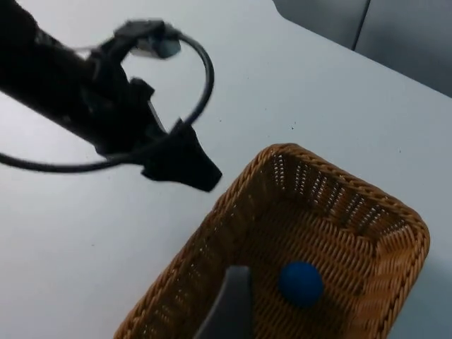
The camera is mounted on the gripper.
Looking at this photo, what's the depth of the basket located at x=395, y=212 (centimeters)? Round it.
45 cm
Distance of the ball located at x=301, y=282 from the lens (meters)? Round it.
0.43 m
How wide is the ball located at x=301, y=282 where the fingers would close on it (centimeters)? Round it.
5 cm
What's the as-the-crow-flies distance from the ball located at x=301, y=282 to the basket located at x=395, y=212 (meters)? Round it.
0.13 m
